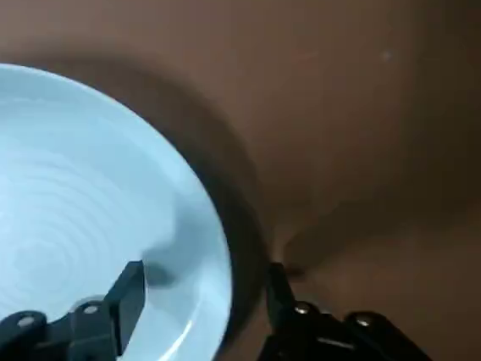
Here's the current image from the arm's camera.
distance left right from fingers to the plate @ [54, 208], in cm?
Close to 6.7 centimeters left.
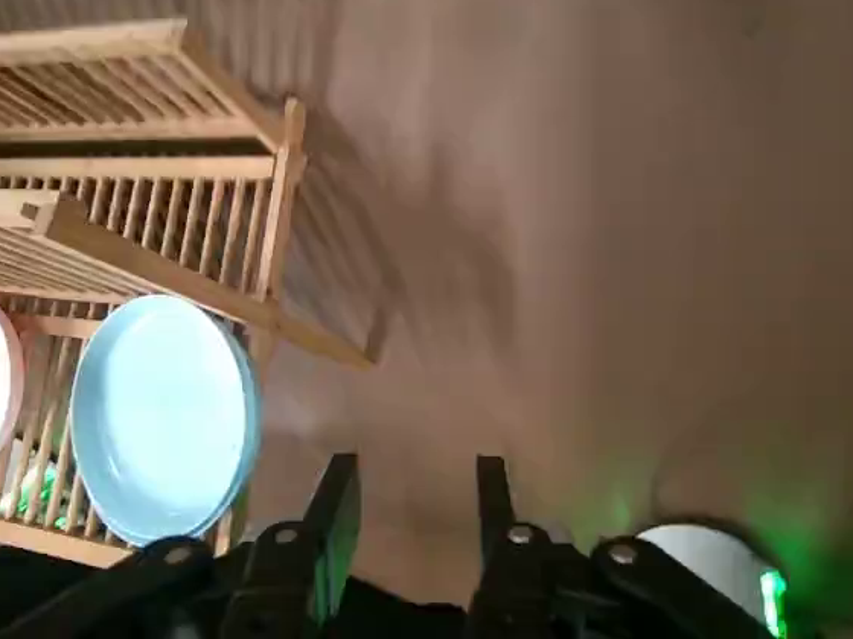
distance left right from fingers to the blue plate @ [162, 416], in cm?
Close to 23.4 centimeters left.
